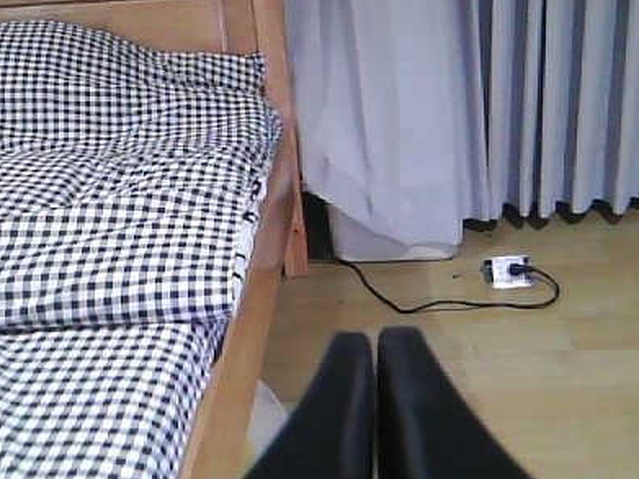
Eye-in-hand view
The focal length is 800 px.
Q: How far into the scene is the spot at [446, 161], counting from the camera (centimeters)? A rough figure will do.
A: 195 centimeters.
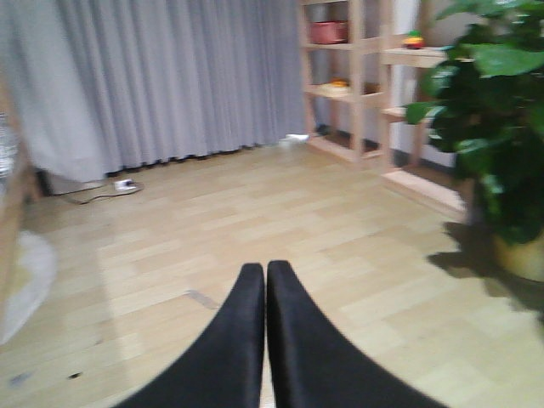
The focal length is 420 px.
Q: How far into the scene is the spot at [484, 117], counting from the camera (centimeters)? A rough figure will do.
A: 155 centimeters.
